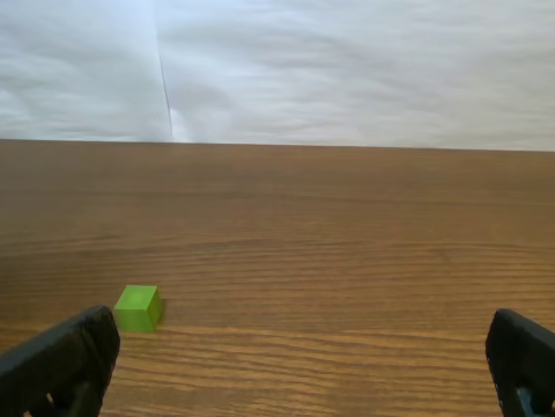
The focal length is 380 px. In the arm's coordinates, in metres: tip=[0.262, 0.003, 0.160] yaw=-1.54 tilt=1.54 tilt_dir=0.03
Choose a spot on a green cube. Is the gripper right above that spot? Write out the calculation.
Green cube: pixel (139, 307)
Where the gripper would land: below the image
Offset right in the image ≈ -0.131 m
Offset up in the image ≈ 0.150 m
Image right, in the arm's axes = (cos(yaw), sin(yaw)) = (cos(-1.54), sin(-1.54)) = (0.031, -1.000)
Image up, in the arm's axes = (-sin(yaw), cos(yaw)) = (1.000, 0.031)
Move = offset right * image right + offset up * image up = -0.131 * (0.031, -1.000) + 0.150 * (1.000, 0.031) = (0.146, 0.136) m
Target = tip + move = (0.262, 0.003) + (0.146, 0.136) = (0.408, 0.139) m
Distance to move = sqrt(0.146^2 + 0.136^2) = 0.200 m
Lined up (within 0.02 m)? 0.200 >= 0.02, so no
